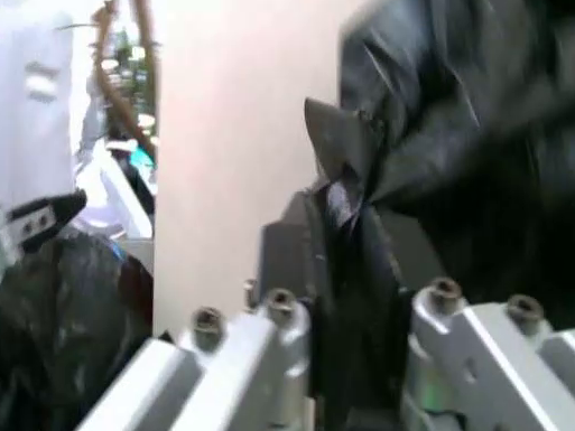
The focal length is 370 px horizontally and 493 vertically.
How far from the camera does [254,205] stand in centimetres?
54.8

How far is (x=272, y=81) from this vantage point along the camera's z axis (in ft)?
1.75

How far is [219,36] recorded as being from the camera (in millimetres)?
588

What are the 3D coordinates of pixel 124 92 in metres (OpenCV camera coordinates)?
(-0.493, -0.281, 1.104)

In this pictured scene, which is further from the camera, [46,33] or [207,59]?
[46,33]

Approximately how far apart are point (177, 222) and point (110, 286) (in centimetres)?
14.1

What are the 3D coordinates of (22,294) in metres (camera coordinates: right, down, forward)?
(-0.376, 0.085, 0.517)

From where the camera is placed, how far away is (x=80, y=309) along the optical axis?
574mm

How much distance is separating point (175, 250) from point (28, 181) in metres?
0.69

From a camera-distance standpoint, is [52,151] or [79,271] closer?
[79,271]

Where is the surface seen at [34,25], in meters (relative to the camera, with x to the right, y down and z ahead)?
(-0.736, -0.415, 1.051)

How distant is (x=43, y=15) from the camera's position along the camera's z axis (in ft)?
3.51

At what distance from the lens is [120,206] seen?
1977 millimetres

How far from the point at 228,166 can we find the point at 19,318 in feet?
1.09

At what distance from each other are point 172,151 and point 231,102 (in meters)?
0.15

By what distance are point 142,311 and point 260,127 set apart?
0.33 meters

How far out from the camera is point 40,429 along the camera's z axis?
512 mm

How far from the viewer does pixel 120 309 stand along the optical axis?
62.0 centimetres

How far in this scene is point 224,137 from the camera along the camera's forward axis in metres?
0.58

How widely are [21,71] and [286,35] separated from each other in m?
0.91
